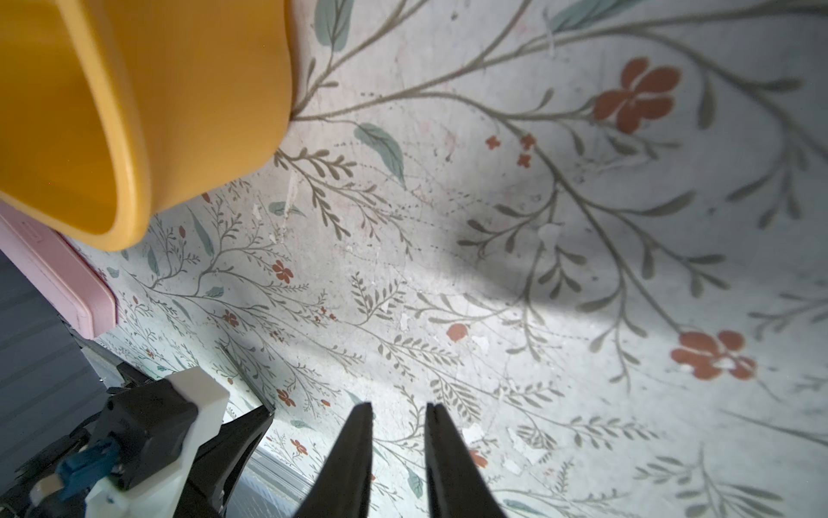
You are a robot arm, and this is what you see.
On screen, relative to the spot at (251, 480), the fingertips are higher.
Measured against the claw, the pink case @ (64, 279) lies left.
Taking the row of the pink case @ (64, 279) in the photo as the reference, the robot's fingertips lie below it.
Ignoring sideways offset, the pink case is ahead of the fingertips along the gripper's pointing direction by 18.8 centimetres.
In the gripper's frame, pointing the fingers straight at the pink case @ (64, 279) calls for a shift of 34.7 centimetres left and 6.7 centimetres down.
